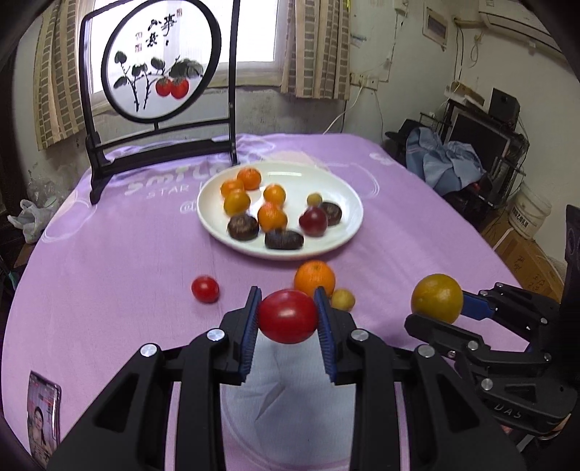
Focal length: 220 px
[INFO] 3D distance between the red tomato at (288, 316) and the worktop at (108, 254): 0.312 m
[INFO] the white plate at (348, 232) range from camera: 0.297 m
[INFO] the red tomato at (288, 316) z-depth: 0.101 m
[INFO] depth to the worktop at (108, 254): 0.257 m
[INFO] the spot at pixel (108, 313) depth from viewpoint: 0.194 m
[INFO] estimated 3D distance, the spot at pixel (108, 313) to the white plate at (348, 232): 0.333 m
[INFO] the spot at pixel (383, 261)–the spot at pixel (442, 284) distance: 0.187 m
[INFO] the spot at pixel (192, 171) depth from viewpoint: 0.441 m
